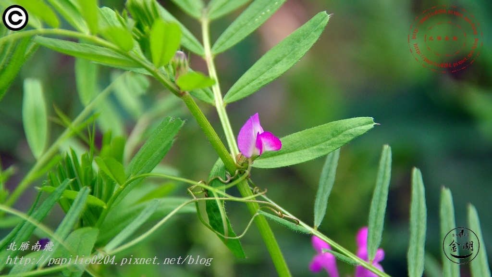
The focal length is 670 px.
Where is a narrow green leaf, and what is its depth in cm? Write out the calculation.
Location: (314, 142)
Endpoints: (252, 165), (373, 120)
Apparent size = sqrt((373 - 252)^2 + (165 - 120)^2) = 129 px
Physical size ≈ 2.8 cm
Depth = focal length * physical size / apparent size = 670 * 2.8 / 129 = 14.5 cm
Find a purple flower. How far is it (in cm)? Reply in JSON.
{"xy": [256, 139], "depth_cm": 14.1}
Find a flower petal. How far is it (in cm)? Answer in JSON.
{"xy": [247, 138], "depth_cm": 14.1}
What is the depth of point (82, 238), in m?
0.14
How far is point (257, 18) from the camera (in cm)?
16.4
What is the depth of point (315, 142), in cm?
14.5
